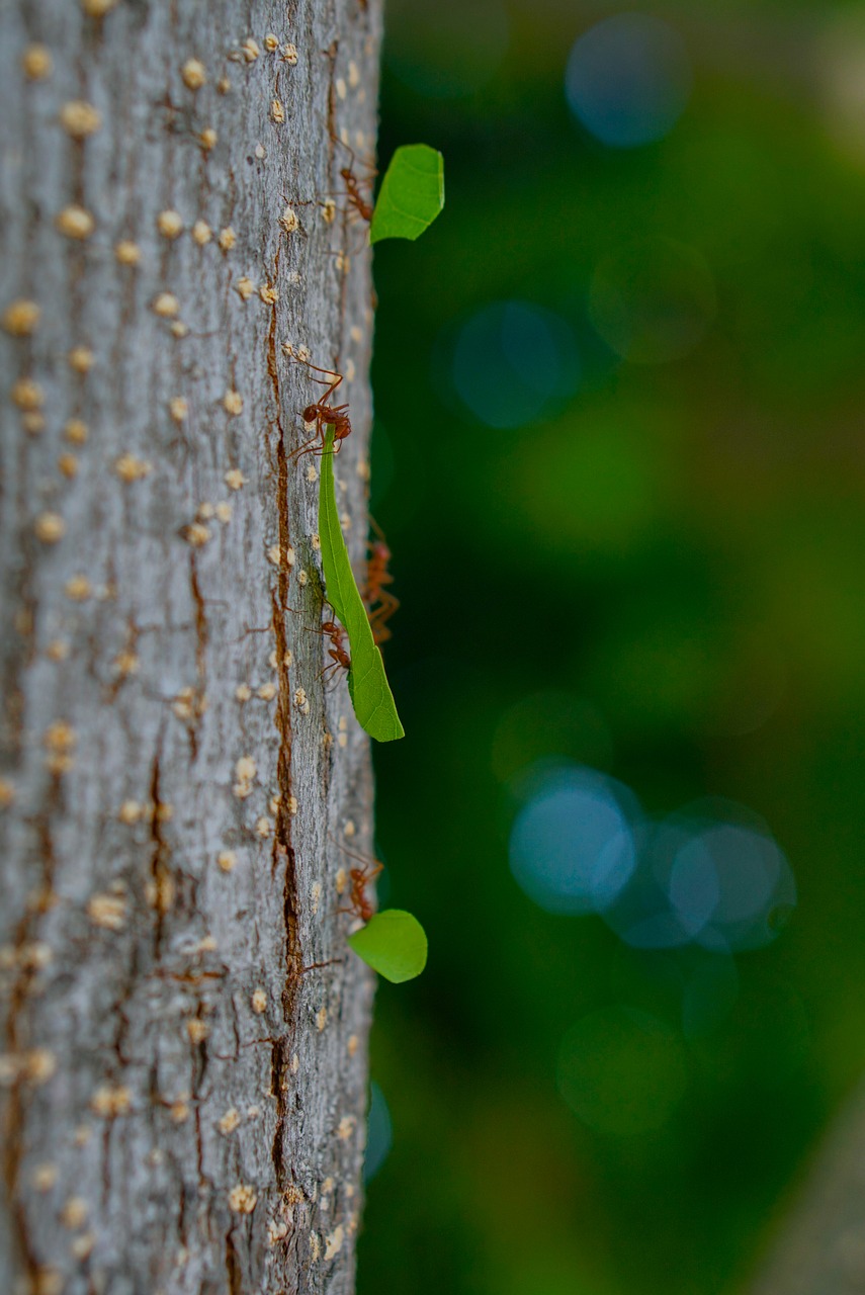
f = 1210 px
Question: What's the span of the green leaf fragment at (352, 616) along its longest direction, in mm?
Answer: 24 mm

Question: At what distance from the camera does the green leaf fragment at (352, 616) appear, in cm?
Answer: 9 cm

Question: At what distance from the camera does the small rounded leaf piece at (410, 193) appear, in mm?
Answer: 96 mm

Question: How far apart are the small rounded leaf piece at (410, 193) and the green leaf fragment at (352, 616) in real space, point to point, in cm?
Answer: 3 cm

